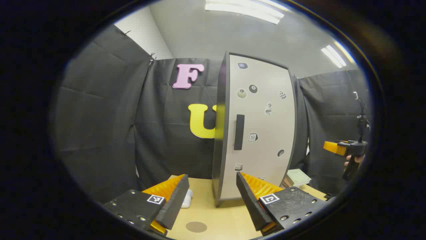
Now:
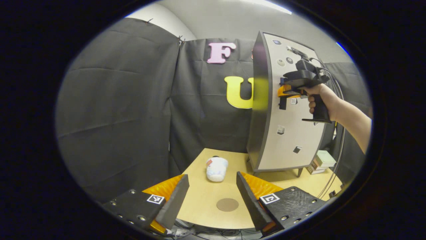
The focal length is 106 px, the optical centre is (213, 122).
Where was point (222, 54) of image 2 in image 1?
[189, 77]
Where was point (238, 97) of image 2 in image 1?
[201, 126]
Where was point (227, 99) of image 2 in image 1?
[190, 129]
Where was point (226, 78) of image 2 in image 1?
[190, 106]
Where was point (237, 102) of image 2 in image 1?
[200, 131]
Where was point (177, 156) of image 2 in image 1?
[147, 182]
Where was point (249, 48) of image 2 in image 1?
[217, 70]
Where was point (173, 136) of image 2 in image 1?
[140, 163]
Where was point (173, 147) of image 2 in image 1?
[141, 174]
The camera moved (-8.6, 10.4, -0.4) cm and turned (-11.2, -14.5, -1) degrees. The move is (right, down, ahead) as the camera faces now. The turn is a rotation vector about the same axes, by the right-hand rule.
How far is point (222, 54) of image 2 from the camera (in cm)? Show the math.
In image 1: (189, 77)
Lens distortion: too large to triangulate
Estimated depth ≈ 77.0 cm
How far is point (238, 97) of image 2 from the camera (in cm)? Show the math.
In image 1: (201, 126)
Lens distortion: too large to triangulate
Estimated depth ≈ 81.8 cm
